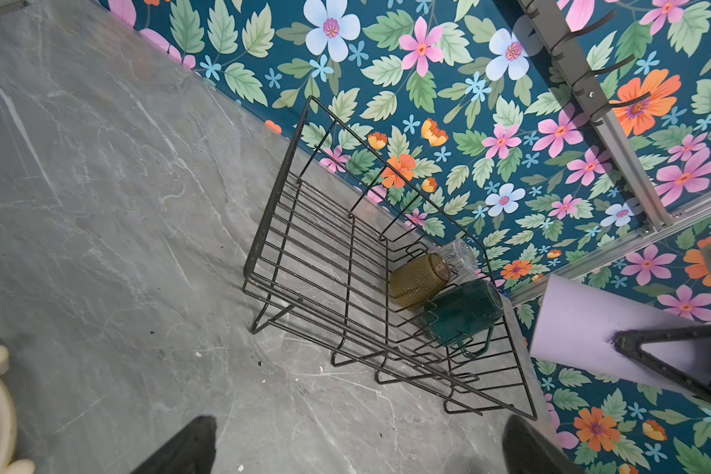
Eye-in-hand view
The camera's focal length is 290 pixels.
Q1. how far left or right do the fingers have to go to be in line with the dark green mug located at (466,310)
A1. 17.1 cm to the right

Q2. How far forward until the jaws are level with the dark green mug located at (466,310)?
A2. 31.8 cm

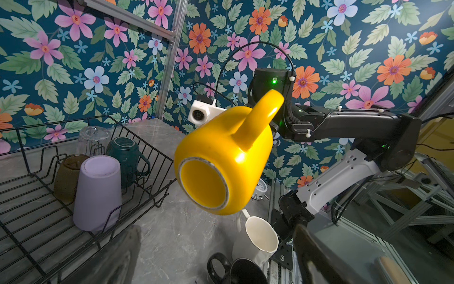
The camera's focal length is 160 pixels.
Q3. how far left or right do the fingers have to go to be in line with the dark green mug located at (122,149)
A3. 22.7 cm to the left

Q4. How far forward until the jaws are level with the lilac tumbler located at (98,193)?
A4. 16.2 cm

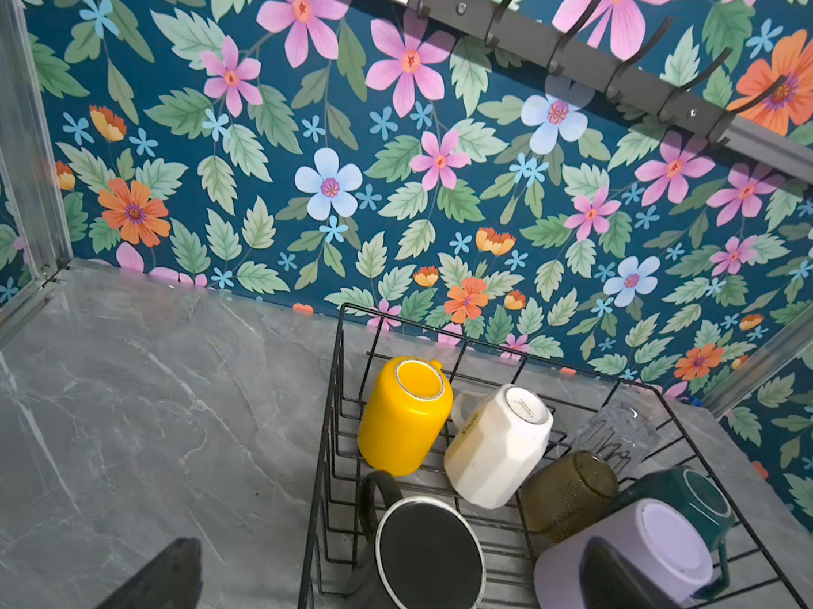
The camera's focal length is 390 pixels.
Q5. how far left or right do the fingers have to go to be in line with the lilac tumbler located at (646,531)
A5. 19.4 cm to the right

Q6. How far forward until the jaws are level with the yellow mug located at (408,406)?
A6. 23.2 cm

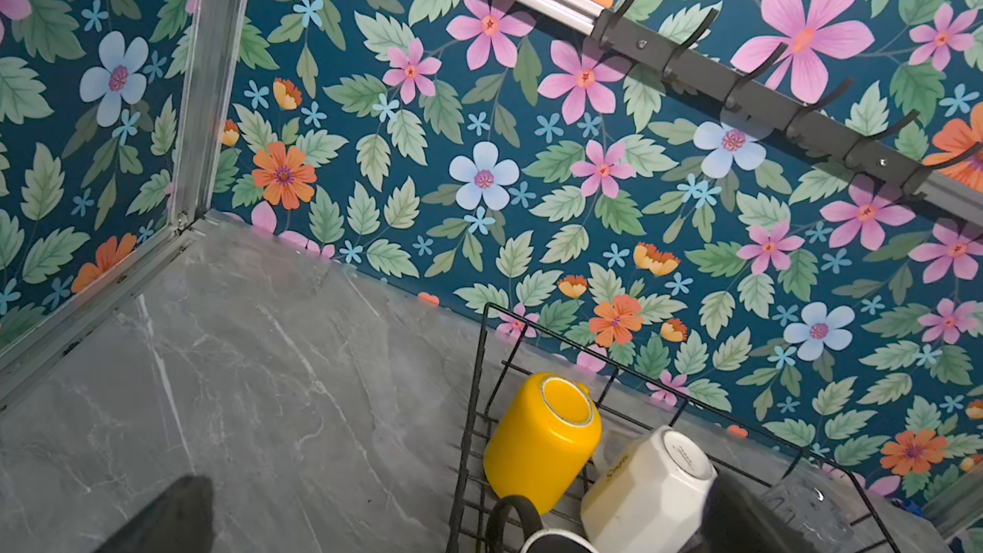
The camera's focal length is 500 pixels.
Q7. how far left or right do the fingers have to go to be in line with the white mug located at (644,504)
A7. 15.9 cm to the right

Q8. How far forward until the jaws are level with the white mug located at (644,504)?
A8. 20.9 cm

